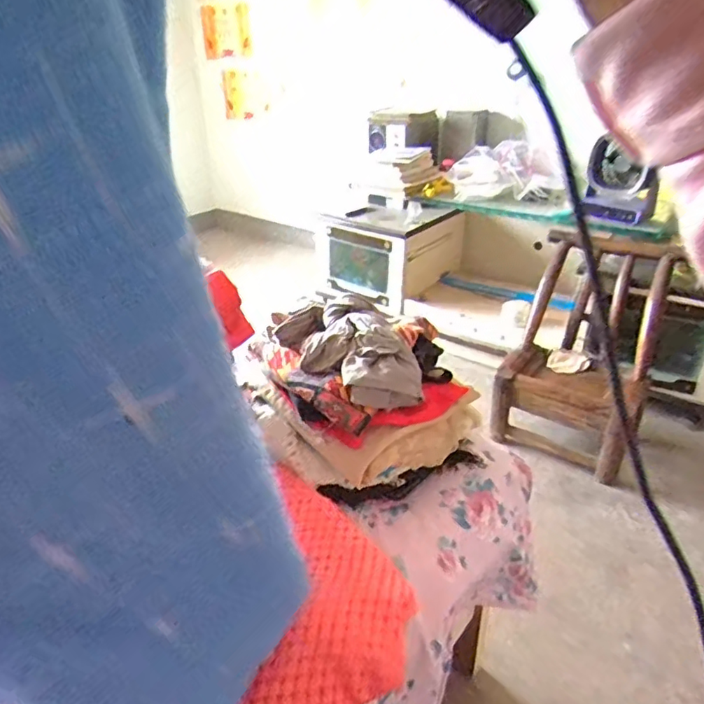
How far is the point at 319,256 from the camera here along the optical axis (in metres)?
2.249

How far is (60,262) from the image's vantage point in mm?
174

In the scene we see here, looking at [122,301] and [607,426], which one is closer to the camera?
[122,301]

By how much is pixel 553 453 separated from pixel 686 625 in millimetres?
541

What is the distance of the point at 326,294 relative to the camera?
227.7cm

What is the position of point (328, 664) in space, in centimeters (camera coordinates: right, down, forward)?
(-1.9, 25.3, 45.2)

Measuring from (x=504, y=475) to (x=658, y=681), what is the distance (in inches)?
24.28

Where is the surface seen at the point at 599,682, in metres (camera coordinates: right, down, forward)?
(0.441, 0.590, 0.995)

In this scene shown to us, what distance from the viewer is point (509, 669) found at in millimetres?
992

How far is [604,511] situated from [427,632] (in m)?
0.966

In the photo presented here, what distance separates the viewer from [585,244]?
1538 millimetres

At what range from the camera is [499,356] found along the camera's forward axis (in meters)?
1.895

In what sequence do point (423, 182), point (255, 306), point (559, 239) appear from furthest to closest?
point (255, 306), point (423, 182), point (559, 239)

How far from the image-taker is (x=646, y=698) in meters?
0.970

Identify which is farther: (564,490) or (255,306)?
(255,306)

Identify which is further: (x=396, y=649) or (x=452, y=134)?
(x=452, y=134)

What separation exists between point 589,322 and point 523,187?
46.3cm

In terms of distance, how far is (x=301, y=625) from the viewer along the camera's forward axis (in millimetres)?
461

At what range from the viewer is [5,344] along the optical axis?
0.178 metres

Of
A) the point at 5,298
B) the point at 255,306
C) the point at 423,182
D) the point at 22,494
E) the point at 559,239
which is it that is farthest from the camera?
the point at 255,306

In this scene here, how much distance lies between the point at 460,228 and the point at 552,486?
5.167ft

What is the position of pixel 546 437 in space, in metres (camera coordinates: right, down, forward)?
(0.530, 0.232, 1.523)

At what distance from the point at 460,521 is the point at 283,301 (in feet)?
5.923
